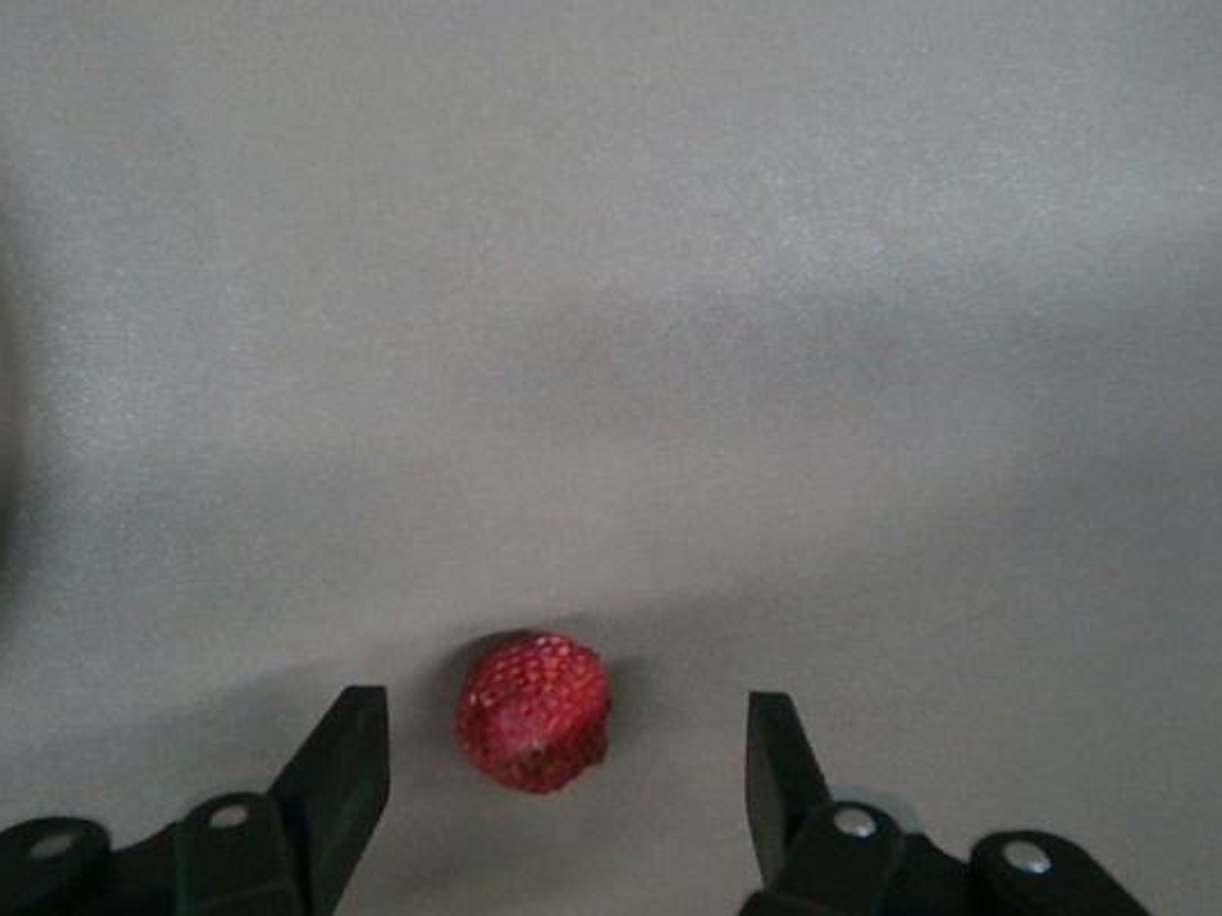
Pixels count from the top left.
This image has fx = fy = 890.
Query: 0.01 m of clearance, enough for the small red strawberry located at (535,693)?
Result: no
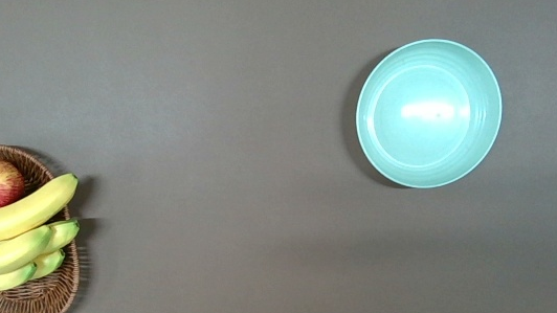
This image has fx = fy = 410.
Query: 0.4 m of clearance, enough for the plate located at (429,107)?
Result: yes
